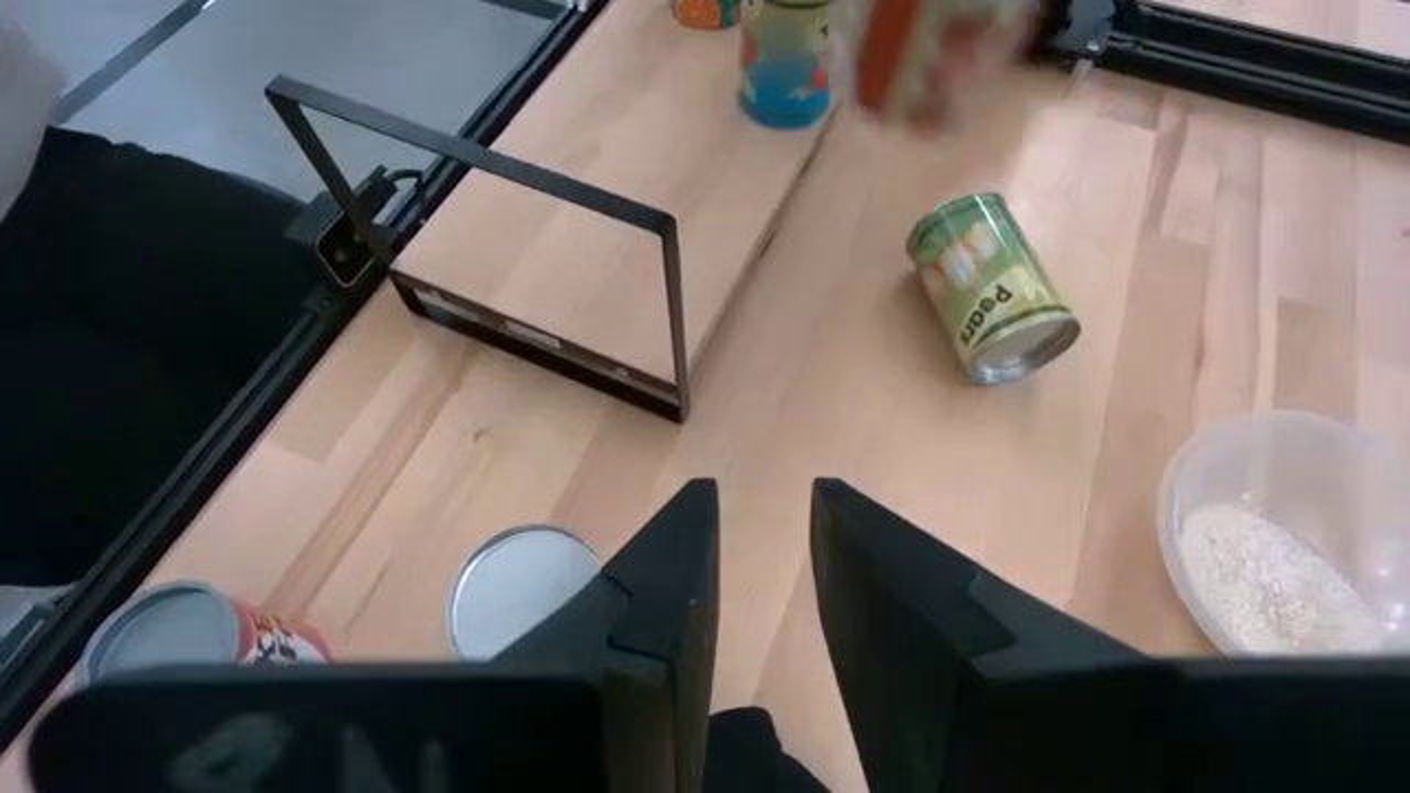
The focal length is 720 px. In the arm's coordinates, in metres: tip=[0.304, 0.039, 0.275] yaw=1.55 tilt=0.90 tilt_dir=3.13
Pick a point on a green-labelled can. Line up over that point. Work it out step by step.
Green-labelled can: pixel (1005, 316)
Going straight down, the gripper lands at: (727, 718)
Error right in the picture ≈ 0.156 m
Error up in the picture ≈ 0.200 m
Picture right, in the arm's axes = (cos(yaw), sin(yaw)) = (cos(1.55), sin(1.55)) = (0.021, 1.000)
Picture up, in the arm's axes = (-sin(yaw), cos(yaw)) = (-1.000, 0.021)
Move = error right × picture right + error up × picture up = 0.156 × (0.021, 1.000) + 0.200 × (-1.000, 0.021) = (-0.197, 0.160) m
New position = tip + move = (0.304, 0.039) + (-0.197, 0.160) = (0.107, 0.199) m
Distance to move = √((-0.197)² + 0.160²) = 0.254 m
Lined up already (within 0.02 m)? 0.254 ≥ 0.02, so no
